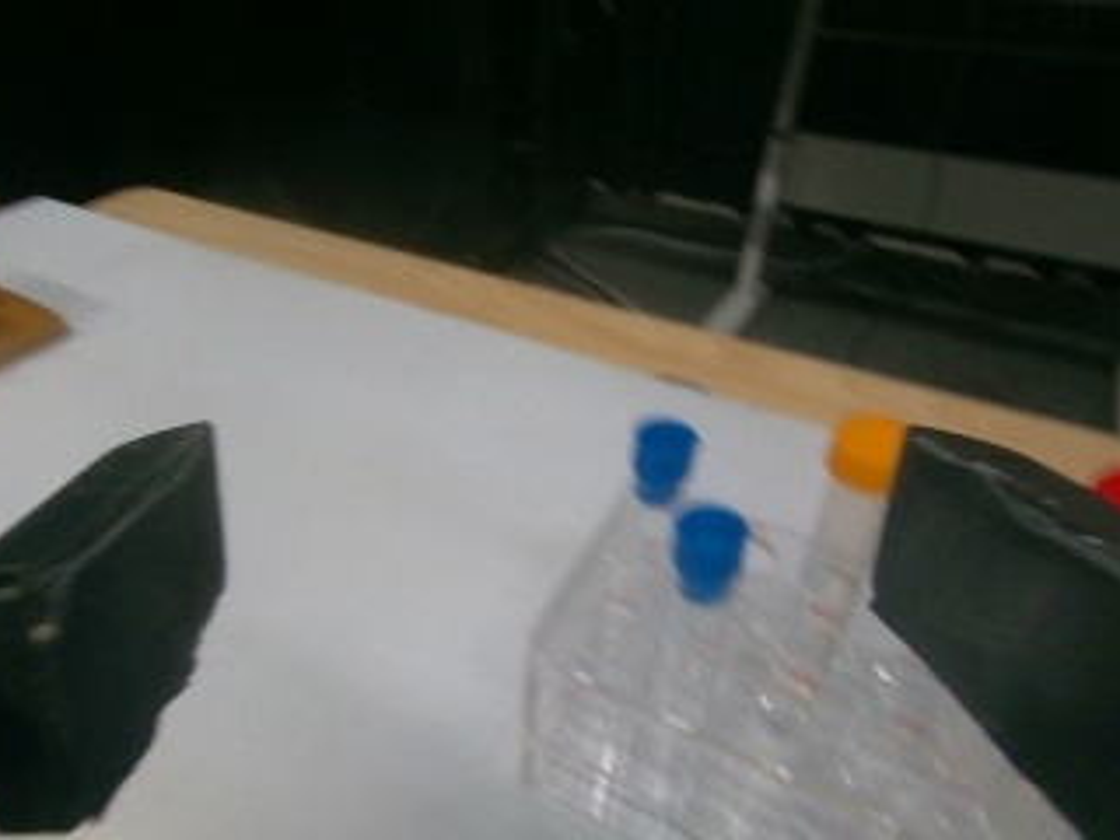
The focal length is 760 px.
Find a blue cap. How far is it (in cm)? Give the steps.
Location: (712, 530)
Edge pixels: (677, 554), (740, 554)
Size in pixels = 740 - 677 = 63 px
Physical size ≈ 1.4 cm
Distance = focal length * physical size / size in pixels = 760 * 1.4 / 63 = 16.9 cm
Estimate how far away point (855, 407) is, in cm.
42.8
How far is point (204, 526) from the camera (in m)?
0.09
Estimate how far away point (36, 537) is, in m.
0.07
